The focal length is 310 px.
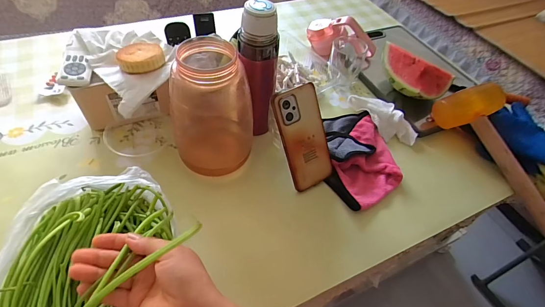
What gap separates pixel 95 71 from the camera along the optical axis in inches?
19.72

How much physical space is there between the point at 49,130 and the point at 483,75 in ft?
4.148

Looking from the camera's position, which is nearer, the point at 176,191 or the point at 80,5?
the point at 176,191

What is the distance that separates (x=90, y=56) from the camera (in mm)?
511

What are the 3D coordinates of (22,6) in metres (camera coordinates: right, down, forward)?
(-0.824, -0.484, 1.012)

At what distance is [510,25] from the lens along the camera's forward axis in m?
1.055

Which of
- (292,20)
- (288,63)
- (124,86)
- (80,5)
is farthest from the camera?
(80,5)

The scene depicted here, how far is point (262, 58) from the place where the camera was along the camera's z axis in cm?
47.5

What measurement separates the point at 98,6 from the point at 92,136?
79.2 centimetres

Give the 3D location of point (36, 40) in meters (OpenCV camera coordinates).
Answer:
(-0.544, -0.260, 0.707)

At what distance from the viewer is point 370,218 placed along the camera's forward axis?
48.8 cm

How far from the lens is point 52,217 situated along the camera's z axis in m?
0.401

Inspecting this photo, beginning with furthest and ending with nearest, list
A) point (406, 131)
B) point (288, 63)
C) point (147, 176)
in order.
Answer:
point (288, 63), point (406, 131), point (147, 176)

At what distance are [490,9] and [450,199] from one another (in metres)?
0.912

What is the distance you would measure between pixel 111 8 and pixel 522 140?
4.247 feet

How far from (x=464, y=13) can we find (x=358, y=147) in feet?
2.842

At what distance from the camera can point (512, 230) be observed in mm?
1151

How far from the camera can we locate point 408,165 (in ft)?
1.959

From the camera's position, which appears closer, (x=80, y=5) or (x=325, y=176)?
(x=325, y=176)

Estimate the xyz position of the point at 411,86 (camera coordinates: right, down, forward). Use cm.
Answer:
(27.4, -13.2, 60.6)

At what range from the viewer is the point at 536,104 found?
3.115 feet

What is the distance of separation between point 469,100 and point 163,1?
3.713 ft

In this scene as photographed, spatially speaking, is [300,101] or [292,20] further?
[292,20]
